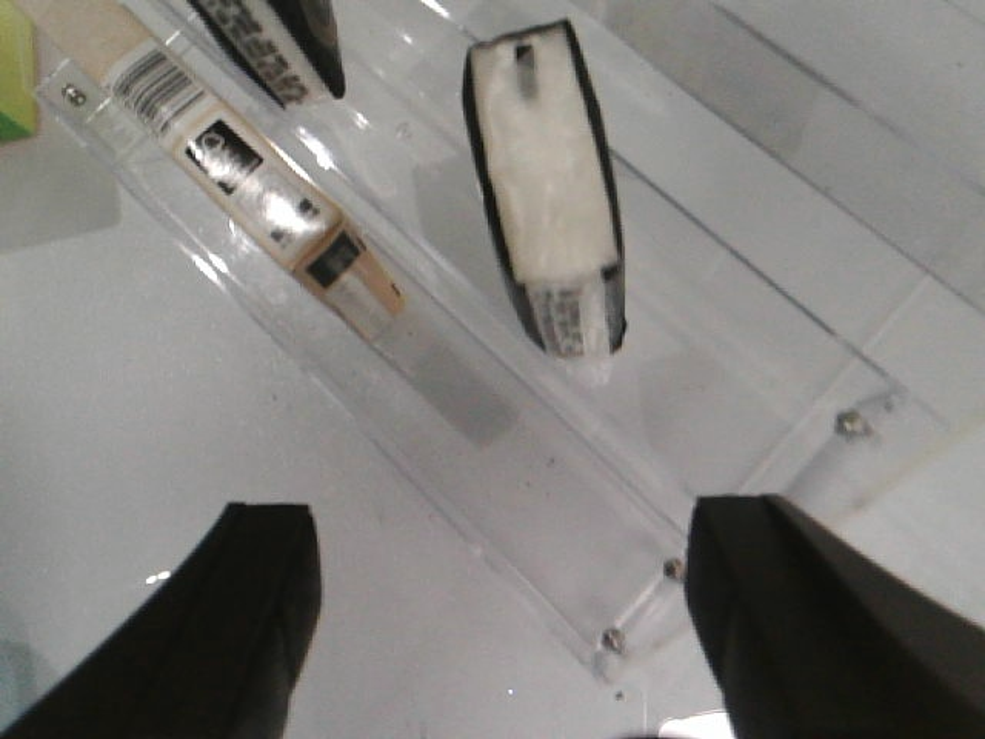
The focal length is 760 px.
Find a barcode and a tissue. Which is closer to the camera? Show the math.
Barcode: pixel (157, 91), depth ≈ 24.0 cm
Tissue: pixel (547, 185), depth ≈ 15.2 cm
Comparison: 15.2 < 24.0
Closer to the camera: tissue
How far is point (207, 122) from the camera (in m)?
0.236
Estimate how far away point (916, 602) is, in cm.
8.1
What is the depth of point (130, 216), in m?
0.333
